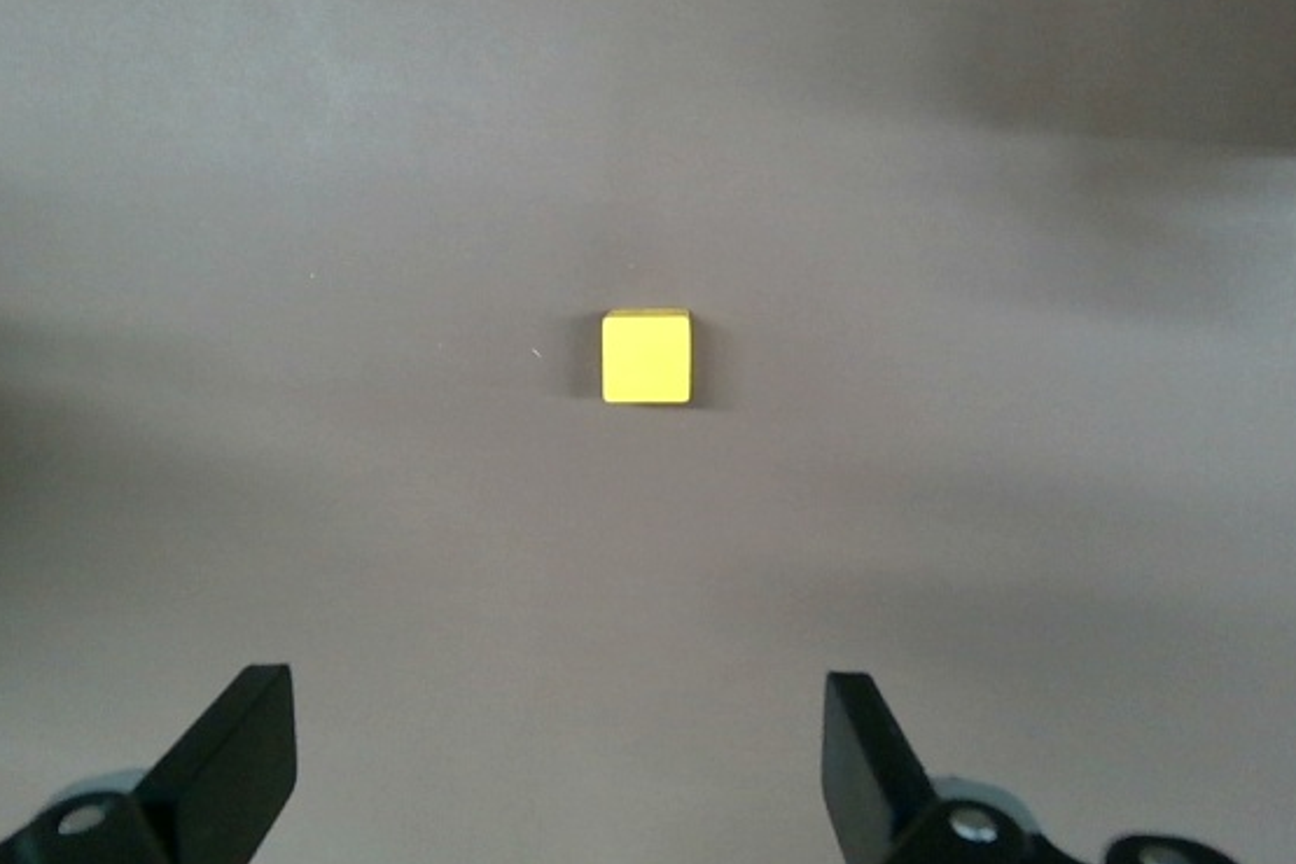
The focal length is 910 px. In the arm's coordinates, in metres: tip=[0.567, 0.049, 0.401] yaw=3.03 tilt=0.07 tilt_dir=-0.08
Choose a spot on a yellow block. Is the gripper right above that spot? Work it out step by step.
Yellow block: pixel (650, 363)
Spot straight below the gripper: (645, 395)
Error right in the picture: about 0.002 m
Error up in the picture: about 0.019 m
Picture right, in the arm's axes = (cos(yaw), sin(yaw)) = (cos(3.03), sin(3.03)) = (-0.994, 0.111)
Picture up, in the arm's axes = (-sin(yaw), cos(yaw)) = (-0.111, -0.994)
Move = error right * picture right + error up * picture up = 0.002 * (-0.994, 0.111) + 0.019 * (-0.111, -0.994) = (-0.004, -0.019) m
Goal = tip + move = (0.567, 0.049) + (-0.004, -0.019) = (0.563, 0.030) m
Length of the move = sqrt((-0.004)^2 + (-0.019)^2) = 0.019 m
Lined up (within 0.02 m)? 0.019 < 0.02, so yes
